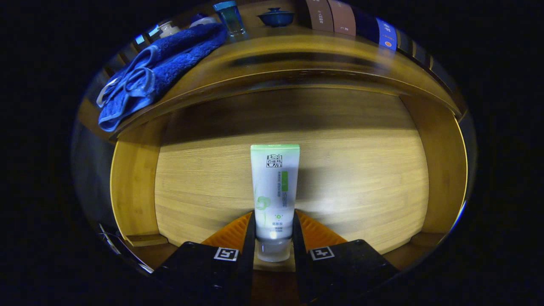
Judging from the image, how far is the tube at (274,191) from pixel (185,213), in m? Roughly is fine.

Estimated: 0.17 m.

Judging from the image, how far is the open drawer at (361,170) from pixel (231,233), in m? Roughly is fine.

Estimated: 0.17 m.

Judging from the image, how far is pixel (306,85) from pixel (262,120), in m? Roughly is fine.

Estimated: 0.13 m.

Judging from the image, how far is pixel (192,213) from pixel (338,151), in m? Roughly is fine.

Estimated: 0.23 m.

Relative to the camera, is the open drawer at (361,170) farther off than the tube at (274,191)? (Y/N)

Y

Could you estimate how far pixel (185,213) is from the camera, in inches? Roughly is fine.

Estimated at 7 in.

